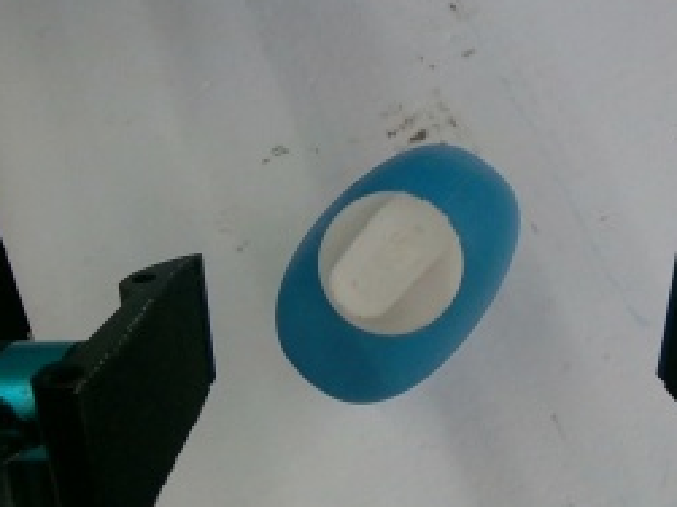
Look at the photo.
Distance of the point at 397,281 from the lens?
Approx. 13.0 cm
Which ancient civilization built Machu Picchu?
Machu Picchu was built by the Inca civilization.
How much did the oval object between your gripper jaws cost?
Can't tell from the photo.
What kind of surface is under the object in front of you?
It is a pale, whitish surface with some dark smudges and specks.
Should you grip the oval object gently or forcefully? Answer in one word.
Gently
